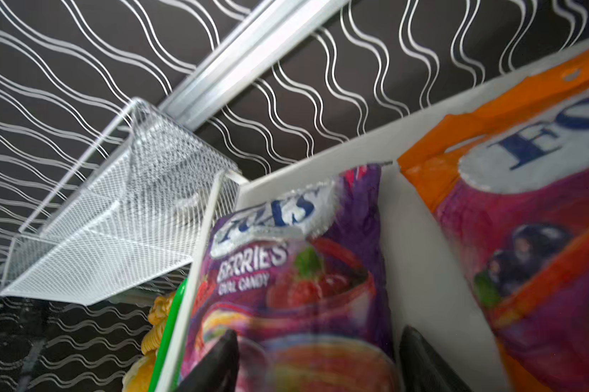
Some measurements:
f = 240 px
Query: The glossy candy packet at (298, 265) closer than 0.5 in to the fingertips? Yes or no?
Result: no
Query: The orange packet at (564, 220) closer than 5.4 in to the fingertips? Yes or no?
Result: yes
